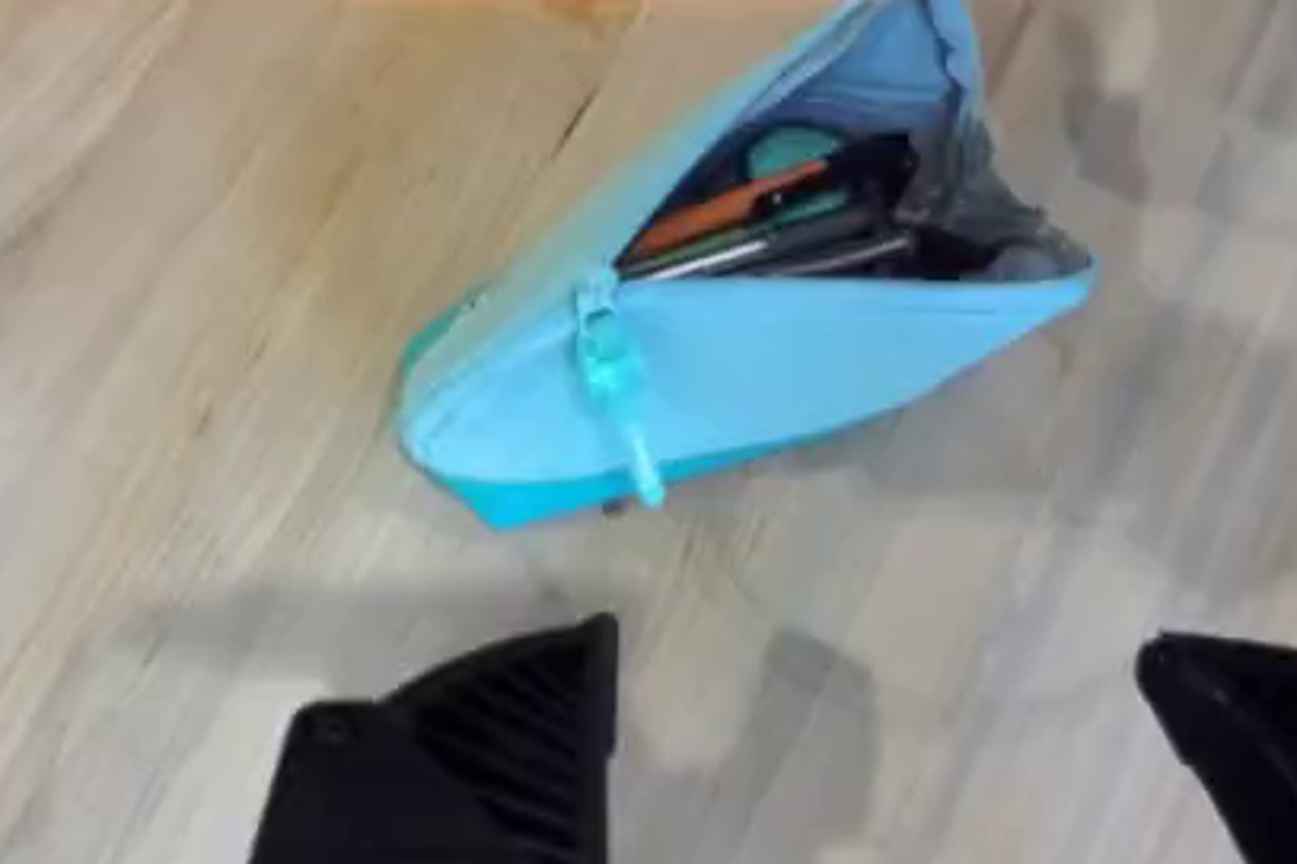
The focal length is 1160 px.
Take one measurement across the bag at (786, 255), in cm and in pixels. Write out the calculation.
Actual span ≈ 23.4 cm
Edges: (423, 468), (990, 137)
Span in the image = √((990 - 423)² + (468 - 137)²) = 657 px
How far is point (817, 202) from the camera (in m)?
0.414
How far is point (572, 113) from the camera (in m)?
0.442
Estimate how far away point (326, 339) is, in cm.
41.4
